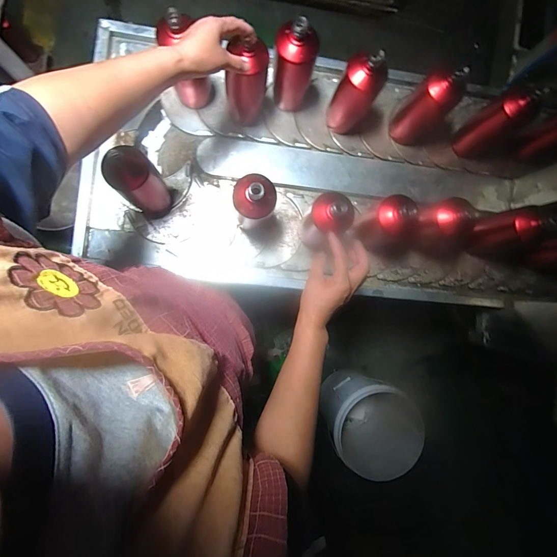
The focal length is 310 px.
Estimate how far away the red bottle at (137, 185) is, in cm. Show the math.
Edges: (107, 151), (171, 208)
Actual span ~ 16.7 cm
Span in pixels = sqrt((171 - 107)**2 + (208 - 151)**2) = 86 px
Depth = focal length * actual span / span in pixels = 310 * 16.7 / 86 = 60.2 cm
